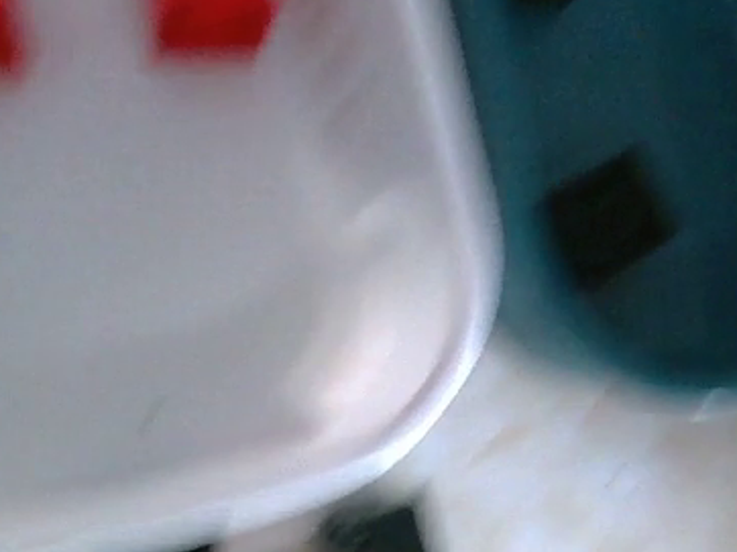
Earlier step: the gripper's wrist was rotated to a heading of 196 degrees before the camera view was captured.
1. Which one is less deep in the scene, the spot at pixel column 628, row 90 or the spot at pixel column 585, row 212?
The spot at pixel column 585, row 212.
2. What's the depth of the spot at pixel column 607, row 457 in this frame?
9.9 in.
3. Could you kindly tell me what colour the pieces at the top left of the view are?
The pieces at the top left are red.
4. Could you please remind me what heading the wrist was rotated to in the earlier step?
The wrist was rotated to a heading of 196 degrees.
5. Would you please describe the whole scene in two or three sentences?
This is a blurry close-up of the rounded corner of a white tray, with red pieces near its top edge. To the right is a dark teal container with a dark square-shaped item in it. Both appear to rest on a pale surface, and something dark shows at the bottom edge of the view.
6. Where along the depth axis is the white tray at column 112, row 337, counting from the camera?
8.6 in.
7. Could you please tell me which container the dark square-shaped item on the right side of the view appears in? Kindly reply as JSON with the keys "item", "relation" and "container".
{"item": "dark square-shaped item", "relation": "in", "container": "teal container"}
